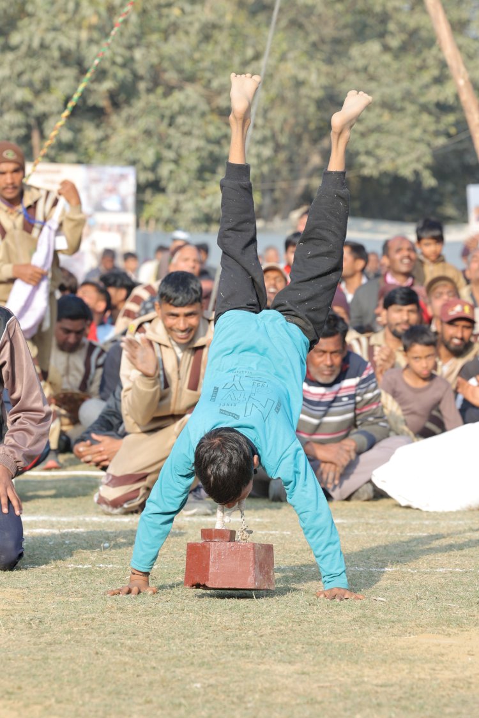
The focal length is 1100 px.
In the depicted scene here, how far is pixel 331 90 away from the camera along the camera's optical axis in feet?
111

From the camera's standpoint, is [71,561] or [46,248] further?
[46,248]

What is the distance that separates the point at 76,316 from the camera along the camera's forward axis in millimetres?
10570

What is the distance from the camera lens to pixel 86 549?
5754 mm

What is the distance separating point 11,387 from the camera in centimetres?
515

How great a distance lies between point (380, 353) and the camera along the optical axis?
9.75 meters

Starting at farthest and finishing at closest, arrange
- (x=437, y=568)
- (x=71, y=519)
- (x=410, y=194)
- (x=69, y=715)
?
(x=410, y=194) > (x=71, y=519) > (x=437, y=568) > (x=69, y=715)

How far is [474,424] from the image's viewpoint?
784 centimetres

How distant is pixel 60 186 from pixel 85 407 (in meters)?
2.08

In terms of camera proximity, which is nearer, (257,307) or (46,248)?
(257,307)

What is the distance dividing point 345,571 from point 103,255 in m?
13.0

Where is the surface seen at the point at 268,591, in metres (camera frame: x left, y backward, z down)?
(-0.13, -4.75, 1.00)

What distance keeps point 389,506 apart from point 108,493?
2.09 m

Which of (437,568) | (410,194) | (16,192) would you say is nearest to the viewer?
(437,568)

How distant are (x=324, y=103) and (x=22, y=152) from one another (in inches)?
1034

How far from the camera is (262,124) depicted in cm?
3131

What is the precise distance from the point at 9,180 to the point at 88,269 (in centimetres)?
1329

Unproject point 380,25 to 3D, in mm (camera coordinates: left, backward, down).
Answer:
(-4549, -35531, -10769)

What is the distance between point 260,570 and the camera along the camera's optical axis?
445 centimetres

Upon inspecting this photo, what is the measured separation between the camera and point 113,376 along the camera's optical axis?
999 centimetres

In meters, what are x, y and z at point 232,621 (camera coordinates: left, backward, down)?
(0.03, -4.09, 0.98)

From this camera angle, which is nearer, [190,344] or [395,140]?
[190,344]

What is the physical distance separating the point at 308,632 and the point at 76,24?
26.1 m
